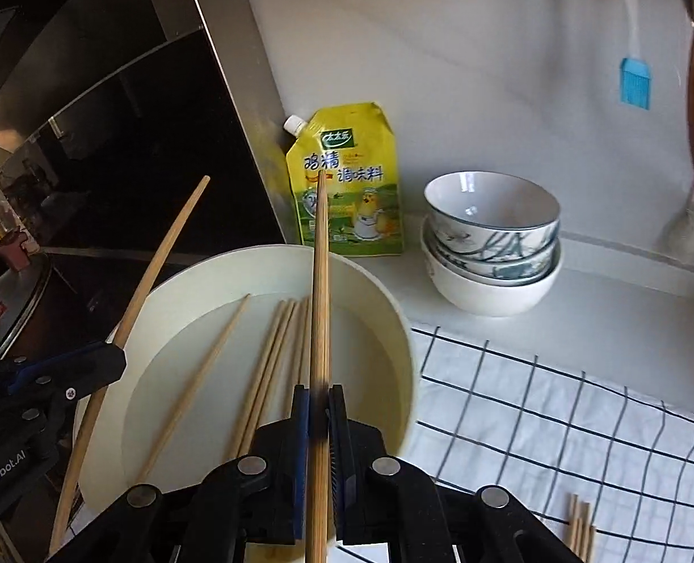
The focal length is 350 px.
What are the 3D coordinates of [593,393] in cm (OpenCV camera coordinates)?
(19.8, 8.1, 21.6)

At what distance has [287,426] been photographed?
0.301 ft

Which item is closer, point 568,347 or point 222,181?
point 568,347

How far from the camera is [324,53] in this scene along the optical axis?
280 millimetres

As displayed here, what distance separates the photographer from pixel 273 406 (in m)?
0.253

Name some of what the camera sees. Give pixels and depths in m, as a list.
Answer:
- bowl (370,286): 0.257 m
- checked cloth (597,441): 0.200 m

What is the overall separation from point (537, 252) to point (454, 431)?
14.5 cm

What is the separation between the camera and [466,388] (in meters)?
0.256

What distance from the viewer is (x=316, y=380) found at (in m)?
0.119

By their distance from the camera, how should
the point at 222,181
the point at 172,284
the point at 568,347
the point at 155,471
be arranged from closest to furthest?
the point at 155,471, the point at 568,347, the point at 172,284, the point at 222,181

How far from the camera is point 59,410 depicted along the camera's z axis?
7.5 centimetres

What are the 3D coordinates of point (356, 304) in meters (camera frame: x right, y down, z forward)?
(0.008, 0.019, 0.282)

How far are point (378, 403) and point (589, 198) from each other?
0.290m

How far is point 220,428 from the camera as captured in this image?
24.4cm

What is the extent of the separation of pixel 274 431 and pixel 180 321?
27.0 cm

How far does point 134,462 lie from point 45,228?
2.563 feet

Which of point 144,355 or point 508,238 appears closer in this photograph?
point 508,238

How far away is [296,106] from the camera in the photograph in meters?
0.334
